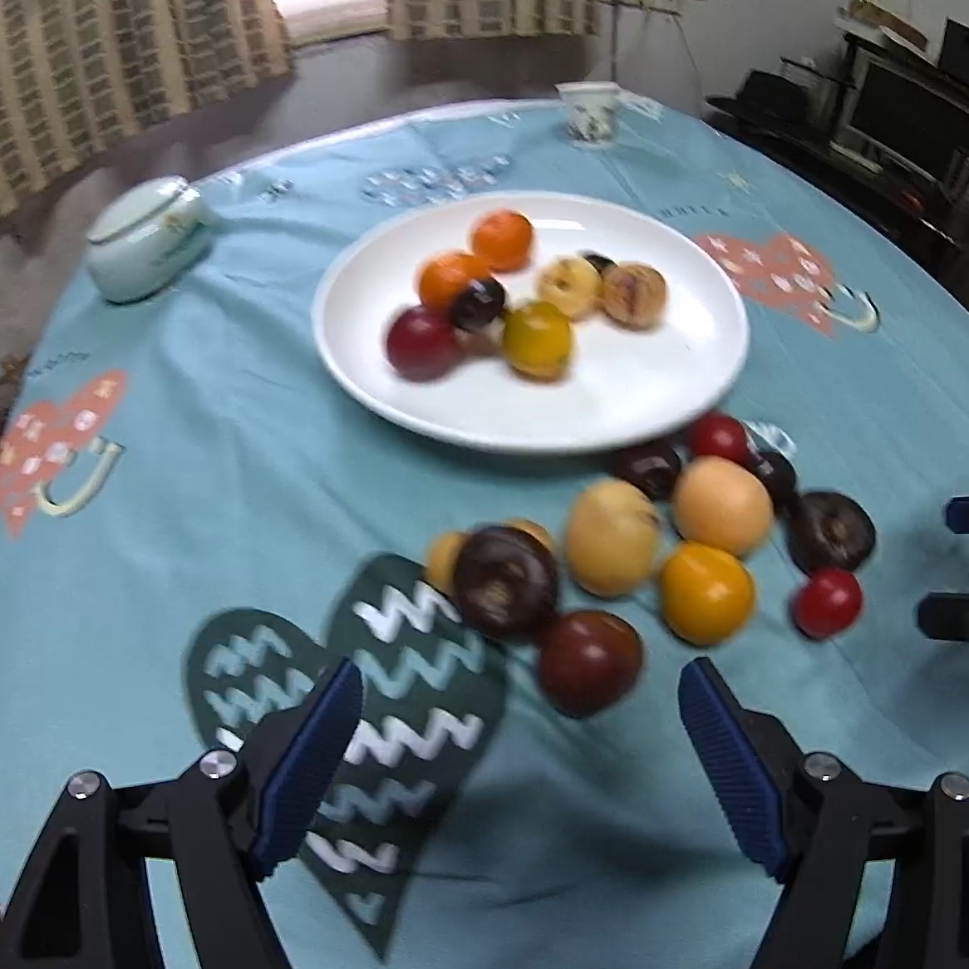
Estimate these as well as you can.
- the patterned cup located at (590, 109) depth from viewpoint: 42.6 cm
- the pale green lidded jar located at (145, 242) distance from viewpoint: 29.8 cm
- measured depth of the dark red fruit located at (590, 660): 16.6 cm
- nearest pick (the white plate located at (602, 390), the small red fruit located at (826, 602)): the small red fruit
